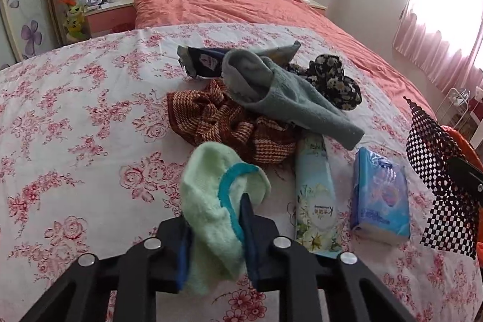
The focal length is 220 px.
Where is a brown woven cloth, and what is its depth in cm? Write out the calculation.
Location: (203, 115)
Edges: (175, 92), (281, 161)
Span in the image = sqrt((281 - 175)**2 + (161 - 92)**2) = 126 px
Physical span ~ 8.9 cm
Distance from the camera = focal length * physical span / span in the image = 220 * 8.9 / 126 = 15.5 cm
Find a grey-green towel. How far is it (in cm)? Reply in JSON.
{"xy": [271, 91], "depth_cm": 12.9}
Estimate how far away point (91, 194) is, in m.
0.134
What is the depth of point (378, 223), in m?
0.114
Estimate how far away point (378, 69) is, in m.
0.933
